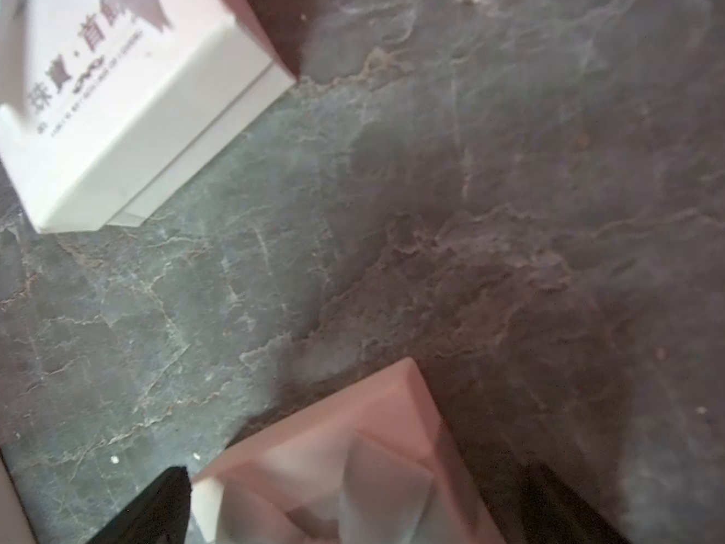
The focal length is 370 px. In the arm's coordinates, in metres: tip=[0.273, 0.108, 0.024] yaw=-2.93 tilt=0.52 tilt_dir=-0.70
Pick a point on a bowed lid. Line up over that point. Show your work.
Bowed lid: pixel (312, 459)
Spot straight below the gripper: (350, 491)
Offset right in the picture ~ -0.008 m
Offset up in the picture ~ 0.009 m
Picture right, in the arm's axes = (cos(yaw), sin(yaw)) = (cos(-2.93), sin(-2.93)) = (-0.978, -0.210)
Picture up, in the arm's axes = (-sin(yaw), cos(yaw)) = (0.210, -0.978)
Move = offset right * picture right + offset up * picture up = -0.008 * (-0.978, -0.210) + 0.009 * (0.210, -0.978) = (0.010, -0.007) m
Goal = tip + move = (0.273, 0.108) + (0.010, -0.007) = (0.283, 0.101) m
Distance to move = sqrt(0.010**2 + (-0.007)**2) = 0.012 m
Lined up before moving (within 0.02 m)? 0.012 < 0.02, so yes
